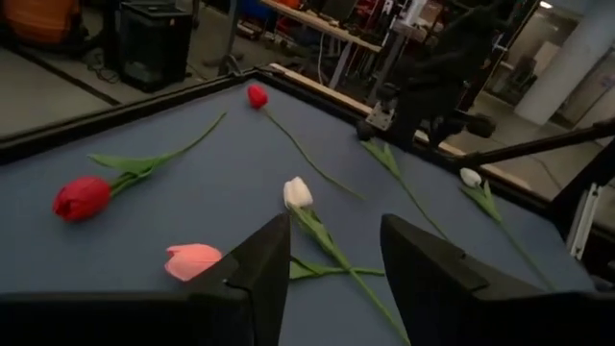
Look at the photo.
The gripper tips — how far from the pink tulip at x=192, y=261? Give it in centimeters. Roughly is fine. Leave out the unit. 19
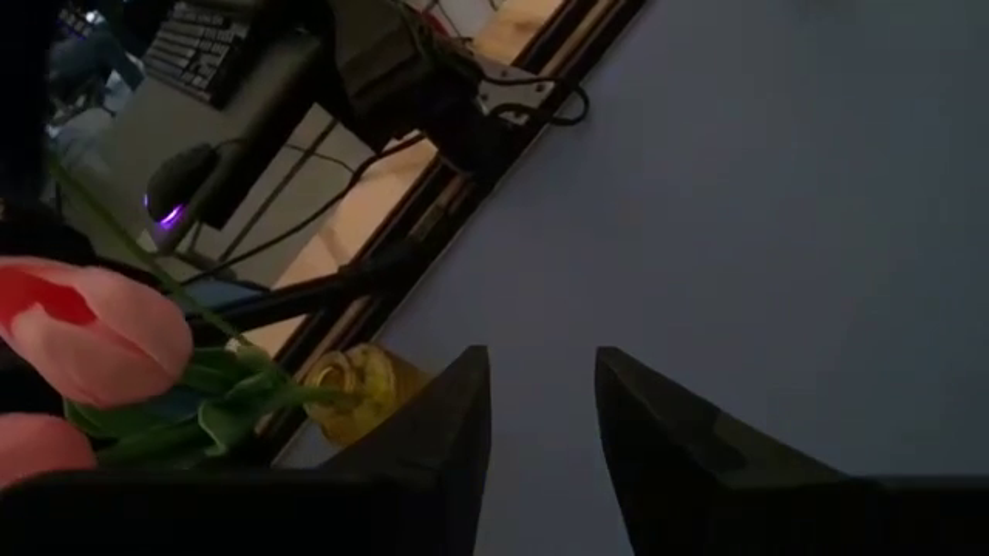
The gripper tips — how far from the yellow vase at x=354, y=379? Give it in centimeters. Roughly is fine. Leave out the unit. 26
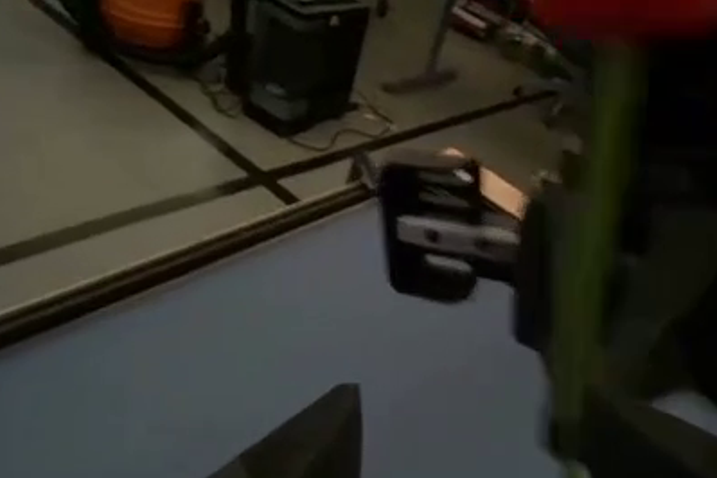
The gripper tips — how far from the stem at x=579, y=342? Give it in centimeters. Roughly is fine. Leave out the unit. 5
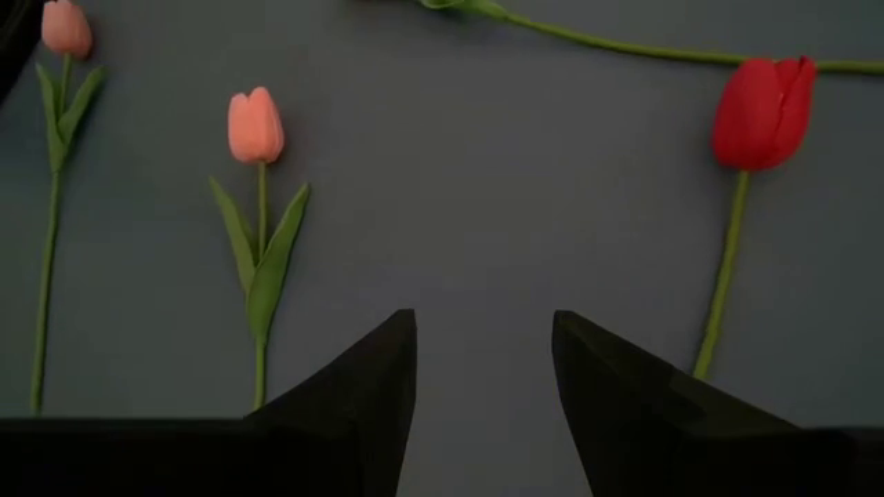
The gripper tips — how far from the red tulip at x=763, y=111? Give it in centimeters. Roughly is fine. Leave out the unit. 15
